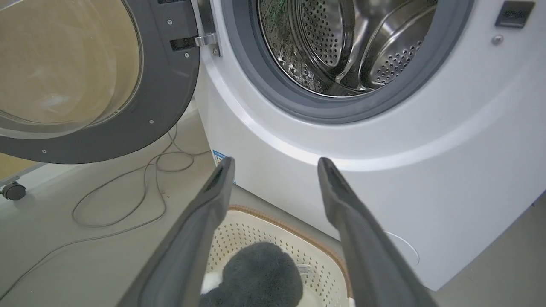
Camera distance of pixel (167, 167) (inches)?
31.2 inches

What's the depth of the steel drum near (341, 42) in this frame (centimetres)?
61.5 centimetres

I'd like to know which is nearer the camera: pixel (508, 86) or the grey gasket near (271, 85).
pixel (508, 86)

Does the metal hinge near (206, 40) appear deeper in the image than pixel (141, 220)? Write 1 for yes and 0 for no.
0

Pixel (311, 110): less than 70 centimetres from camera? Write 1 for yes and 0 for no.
1

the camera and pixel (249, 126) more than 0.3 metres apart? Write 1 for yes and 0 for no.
1

